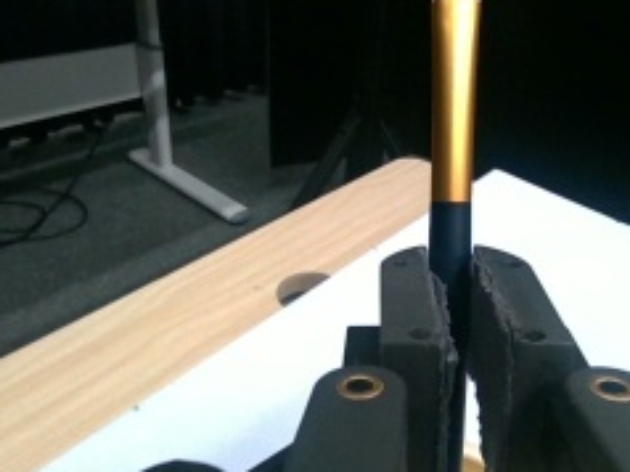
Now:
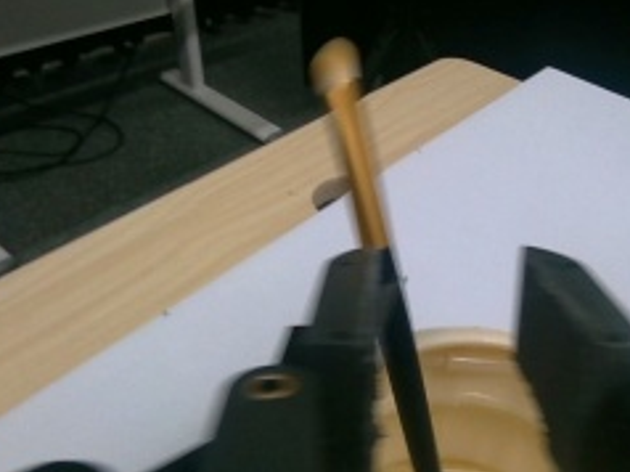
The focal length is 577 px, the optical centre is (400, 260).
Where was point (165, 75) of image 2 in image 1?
[134, 154]
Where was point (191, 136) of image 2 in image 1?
[157, 214]
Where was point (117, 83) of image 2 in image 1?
[85, 160]
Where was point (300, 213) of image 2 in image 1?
[265, 308]
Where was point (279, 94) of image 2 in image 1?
[246, 173]
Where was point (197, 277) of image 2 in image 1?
[167, 370]
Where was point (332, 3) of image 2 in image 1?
[299, 92]
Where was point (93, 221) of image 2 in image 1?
[53, 298]
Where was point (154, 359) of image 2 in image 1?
[126, 452]
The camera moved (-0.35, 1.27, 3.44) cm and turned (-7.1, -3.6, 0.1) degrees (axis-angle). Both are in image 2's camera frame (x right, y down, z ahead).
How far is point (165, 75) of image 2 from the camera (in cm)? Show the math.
Match in image 1: (134, 154)
Lens distortion: small
Without the rotation = (134, 154) rotated by (7.1, 3.6, -0.1) degrees = (169, 82)
Parallax in y = 82 − 75 = 7 px, too small to triangulate
Depth by eye ≈ 184.3 cm
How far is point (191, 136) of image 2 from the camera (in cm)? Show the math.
Match in image 1: (157, 214)
Lens distortion: small
Without the rotation = (157, 214) rotated by (7.1, 3.6, -0.1) degrees = (195, 143)
Parallax in y = 143 − 136 = 7 px, too small to triangulate
Depth by eye ≈ 164.3 cm
